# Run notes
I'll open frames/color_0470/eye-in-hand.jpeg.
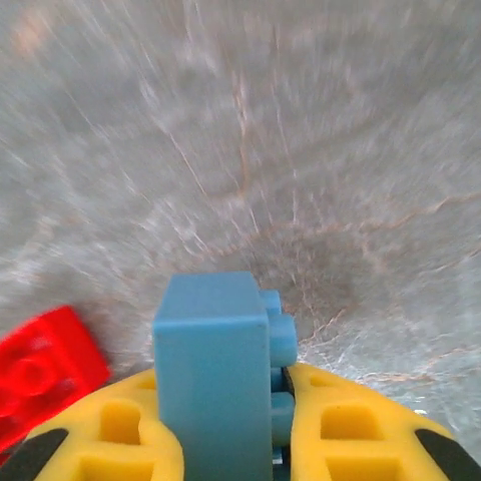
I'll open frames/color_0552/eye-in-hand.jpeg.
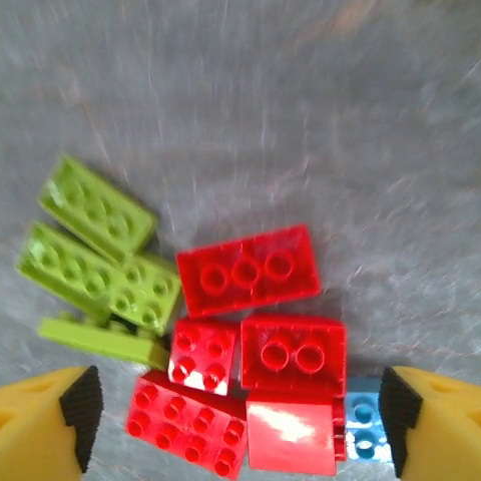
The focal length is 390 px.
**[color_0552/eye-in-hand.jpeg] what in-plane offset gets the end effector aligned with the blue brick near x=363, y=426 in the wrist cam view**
You point straight at the blue brick near x=363, y=426 after moving 5.4 centimetres right and 7.7 centimetres down.

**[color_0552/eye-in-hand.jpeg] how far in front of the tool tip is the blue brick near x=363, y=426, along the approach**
The forward offset of the blue brick near x=363, y=426 from the gripper's fingertips along the approach axis is 4.9 centimetres.

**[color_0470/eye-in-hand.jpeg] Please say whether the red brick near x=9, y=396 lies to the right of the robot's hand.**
No

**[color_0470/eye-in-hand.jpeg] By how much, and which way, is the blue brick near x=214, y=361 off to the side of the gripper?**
The sideways correction needed to align the end effector with the blue brick near x=214, y=361 is 0.4 centimetres left.

